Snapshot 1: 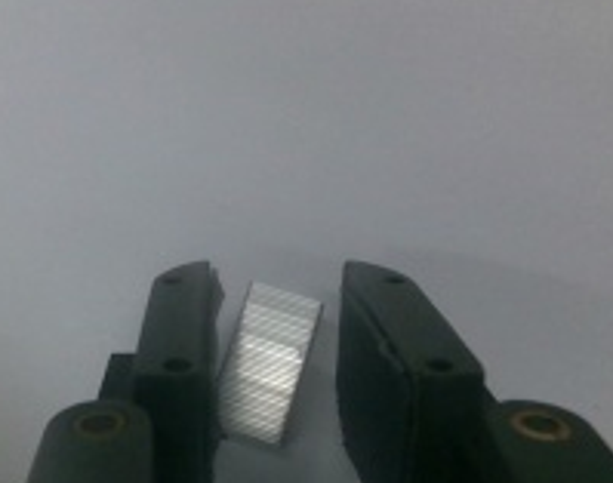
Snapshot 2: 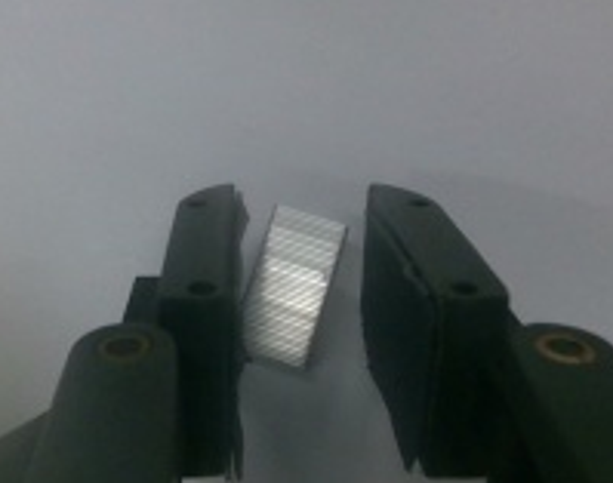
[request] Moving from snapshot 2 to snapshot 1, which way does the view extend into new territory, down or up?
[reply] up
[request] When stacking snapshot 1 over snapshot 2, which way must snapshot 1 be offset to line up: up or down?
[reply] up
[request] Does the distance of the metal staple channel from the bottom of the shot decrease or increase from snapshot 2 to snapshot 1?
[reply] decrease
